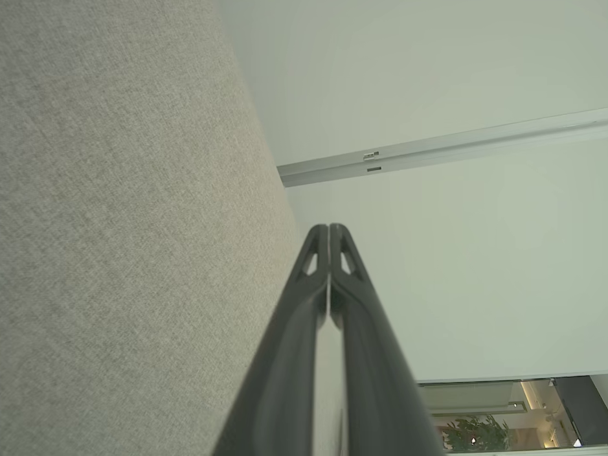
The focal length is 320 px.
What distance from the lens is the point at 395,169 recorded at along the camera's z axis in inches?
29.82

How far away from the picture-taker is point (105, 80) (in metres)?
0.176

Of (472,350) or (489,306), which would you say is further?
(472,350)

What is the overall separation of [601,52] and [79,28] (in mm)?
780

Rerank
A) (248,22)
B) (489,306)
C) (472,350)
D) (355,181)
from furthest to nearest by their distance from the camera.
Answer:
(472,350)
(489,306)
(355,181)
(248,22)

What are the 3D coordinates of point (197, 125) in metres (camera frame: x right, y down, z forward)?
(-0.085, -0.083, 0.255)

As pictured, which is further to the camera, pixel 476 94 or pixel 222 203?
pixel 476 94

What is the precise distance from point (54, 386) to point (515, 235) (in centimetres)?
94.5

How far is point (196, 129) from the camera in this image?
252mm

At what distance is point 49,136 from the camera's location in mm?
145

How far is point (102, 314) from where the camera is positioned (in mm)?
165

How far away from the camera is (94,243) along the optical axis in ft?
0.535

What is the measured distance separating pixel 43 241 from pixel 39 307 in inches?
1.14

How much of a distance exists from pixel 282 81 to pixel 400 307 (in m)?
0.777

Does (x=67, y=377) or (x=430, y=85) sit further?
(x=430, y=85)

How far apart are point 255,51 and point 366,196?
1.397 feet

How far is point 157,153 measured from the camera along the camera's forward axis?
0.686 feet

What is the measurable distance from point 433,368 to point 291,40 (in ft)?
3.974

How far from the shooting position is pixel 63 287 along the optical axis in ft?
0.484

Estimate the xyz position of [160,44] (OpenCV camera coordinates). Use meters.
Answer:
(-0.102, -0.131, 0.222)

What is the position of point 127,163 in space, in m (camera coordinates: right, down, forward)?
(-0.102, -0.038, 0.186)

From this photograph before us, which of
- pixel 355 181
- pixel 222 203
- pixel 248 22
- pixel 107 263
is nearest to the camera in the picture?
pixel 107 263

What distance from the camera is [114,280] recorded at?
17.2 cm
